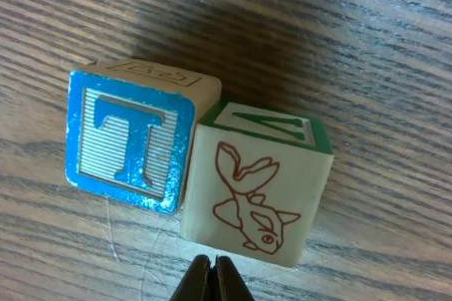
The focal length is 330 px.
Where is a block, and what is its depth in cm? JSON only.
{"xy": [139, 100], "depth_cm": 7.1}
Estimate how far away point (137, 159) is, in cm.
7.7
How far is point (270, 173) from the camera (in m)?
0.071
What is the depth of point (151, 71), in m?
0.084
